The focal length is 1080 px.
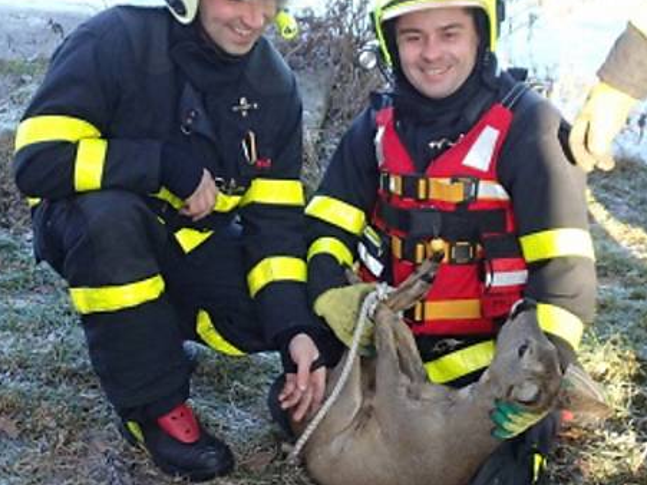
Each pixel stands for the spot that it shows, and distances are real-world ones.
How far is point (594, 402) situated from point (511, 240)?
58 centimetres

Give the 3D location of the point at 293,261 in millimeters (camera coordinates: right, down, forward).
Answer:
(-92, 59, 3277)

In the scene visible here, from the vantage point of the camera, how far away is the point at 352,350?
2948 millimetres

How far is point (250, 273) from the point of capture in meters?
3.32

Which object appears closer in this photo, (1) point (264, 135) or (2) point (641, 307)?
(1) point (264, 135)

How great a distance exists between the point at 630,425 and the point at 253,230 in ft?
4.37

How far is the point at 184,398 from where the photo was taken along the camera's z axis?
310cm

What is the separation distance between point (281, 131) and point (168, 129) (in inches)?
14.5

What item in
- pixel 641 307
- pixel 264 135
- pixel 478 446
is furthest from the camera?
pixel 641 307

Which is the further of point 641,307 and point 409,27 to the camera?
point 641,307

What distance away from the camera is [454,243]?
3.10 m

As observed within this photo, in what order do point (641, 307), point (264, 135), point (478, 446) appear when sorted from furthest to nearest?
point (641, 307), point (264, 135), point (478, 446)

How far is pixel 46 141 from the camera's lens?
9.62ft

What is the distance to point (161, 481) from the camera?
3036 millimetres

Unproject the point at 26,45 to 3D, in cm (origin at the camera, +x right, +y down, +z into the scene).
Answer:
(-192, -128, 696)

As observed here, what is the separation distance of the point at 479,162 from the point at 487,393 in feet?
2.20

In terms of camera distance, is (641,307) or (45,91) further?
(641,307)

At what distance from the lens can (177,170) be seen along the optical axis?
9.86ft

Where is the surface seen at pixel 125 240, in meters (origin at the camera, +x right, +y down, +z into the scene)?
(-0.54, -0.01, 2.95)

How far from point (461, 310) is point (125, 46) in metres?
1.23

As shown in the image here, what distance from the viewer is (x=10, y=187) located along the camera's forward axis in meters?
4.84

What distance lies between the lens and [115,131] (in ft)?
10.3

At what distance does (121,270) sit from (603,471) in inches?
59.1
